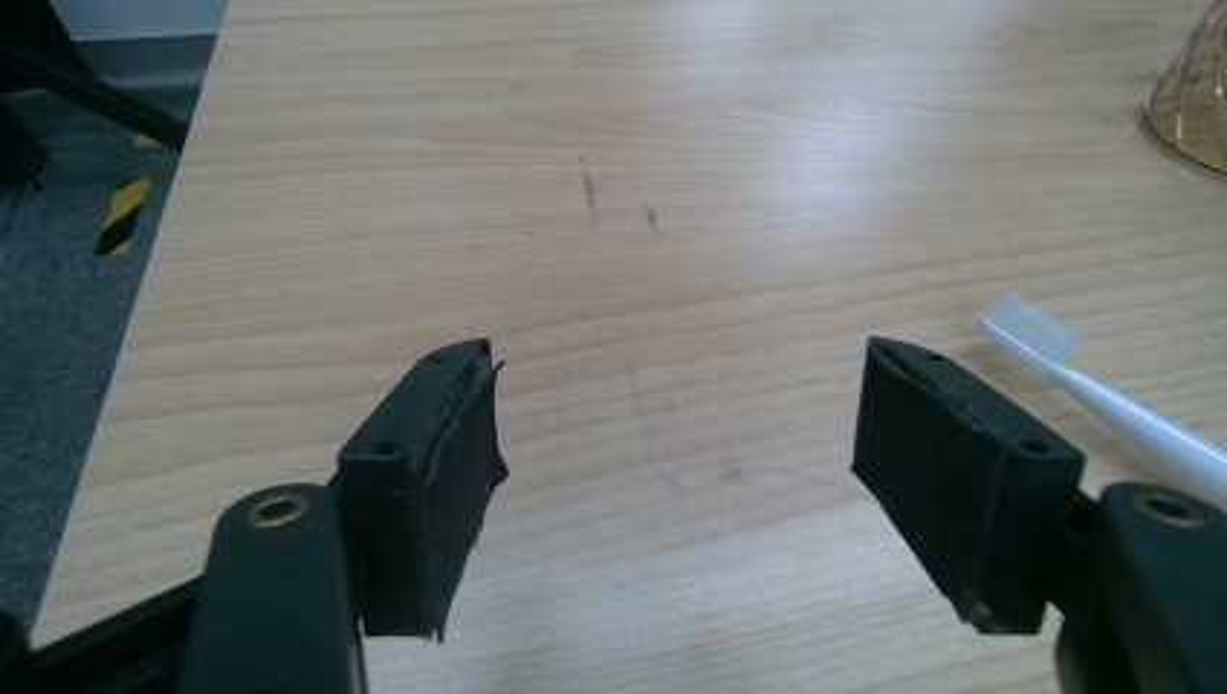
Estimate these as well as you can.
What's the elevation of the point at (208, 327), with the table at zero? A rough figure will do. approximately 0 mm
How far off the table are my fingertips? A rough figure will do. approximately 60 mm
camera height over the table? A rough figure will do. approximately 156 mm
